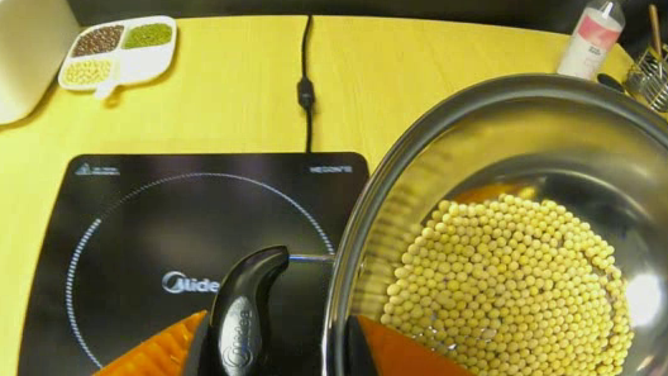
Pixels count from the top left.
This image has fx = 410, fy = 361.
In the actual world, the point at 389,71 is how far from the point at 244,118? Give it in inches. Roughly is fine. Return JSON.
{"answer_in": 8}
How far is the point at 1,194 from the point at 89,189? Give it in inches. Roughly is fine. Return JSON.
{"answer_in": 5}
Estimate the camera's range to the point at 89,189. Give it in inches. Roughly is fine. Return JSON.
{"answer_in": 11}
